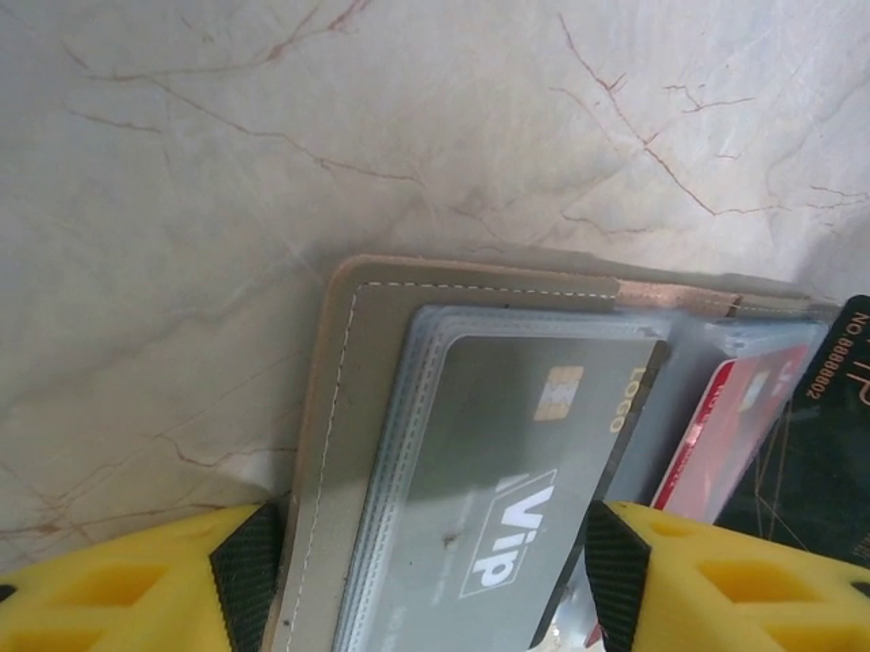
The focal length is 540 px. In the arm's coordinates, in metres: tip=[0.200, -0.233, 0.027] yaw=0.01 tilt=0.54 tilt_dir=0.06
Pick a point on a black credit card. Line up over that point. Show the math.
Black credit card: at (802, 496)
Where the gripper would land: (419, 513)
Gap right in the image ~ 0.115 m
Gap up in the image ~ -0.036 m, after correcting for the viewing angle (in raw pixels, the point is above the landing spot)
Image right, in the arm's axes = (cos(yaw), sin(yaw)) = (cos(0.01), sin(0.01)) = (1.000, 0.010)
Image up, in the arm's axes = (-sin(yaw), cos(yaw)) = (-0.010, 1.000)
Move = gap right * image right + gap up * image up = 0.115 * (1.000, 0.010) + (-0.036) * (-0.010, 1.000) = (0.115, -0.035) m
Target = tip + move = (0.200, -0.233) + (0.115, -0.035) = (0.315, -0.268) m
Length of the move = sqrt(0.115**2 + (-0.035)**2) = 0.120 m
Lined up before the move (within 0.02 m)? 0.120 >= 0.02, so no
